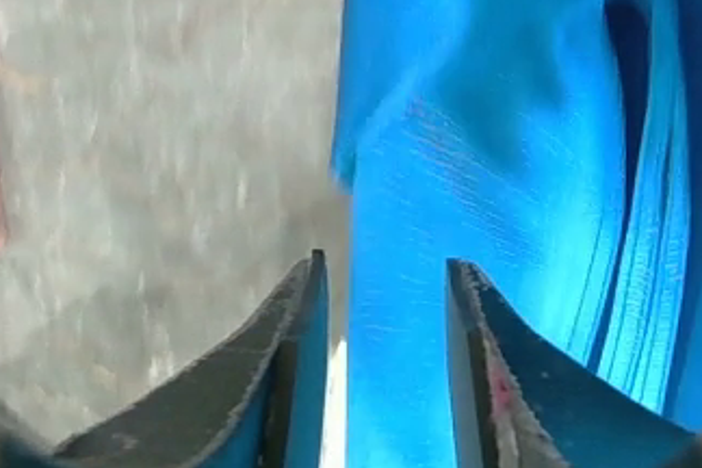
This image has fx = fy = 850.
Distance from the fingertips to the blue napkin at column 577, row 57: 0.06 m.
